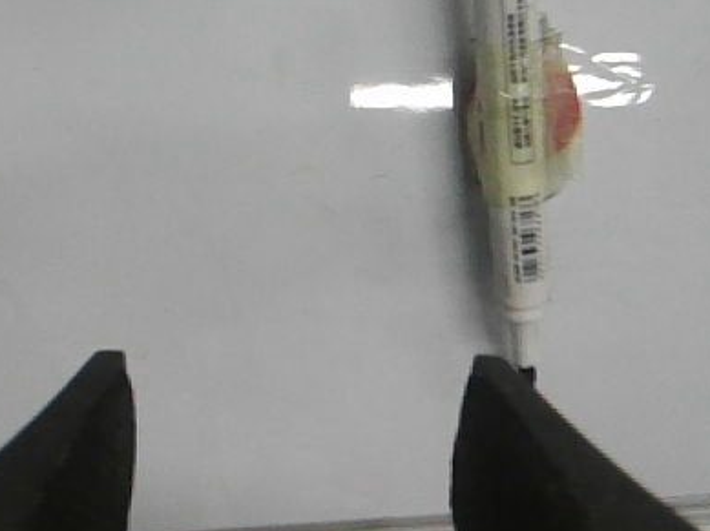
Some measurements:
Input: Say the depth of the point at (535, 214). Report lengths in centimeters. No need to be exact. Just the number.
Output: 23
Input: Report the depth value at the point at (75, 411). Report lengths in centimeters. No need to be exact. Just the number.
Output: 9
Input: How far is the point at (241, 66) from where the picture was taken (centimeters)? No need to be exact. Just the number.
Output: 24
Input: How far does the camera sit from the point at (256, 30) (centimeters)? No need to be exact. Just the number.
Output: 24
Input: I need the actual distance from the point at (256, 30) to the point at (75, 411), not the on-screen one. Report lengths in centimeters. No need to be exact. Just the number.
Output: 16
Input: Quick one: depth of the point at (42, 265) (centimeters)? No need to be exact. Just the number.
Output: 25
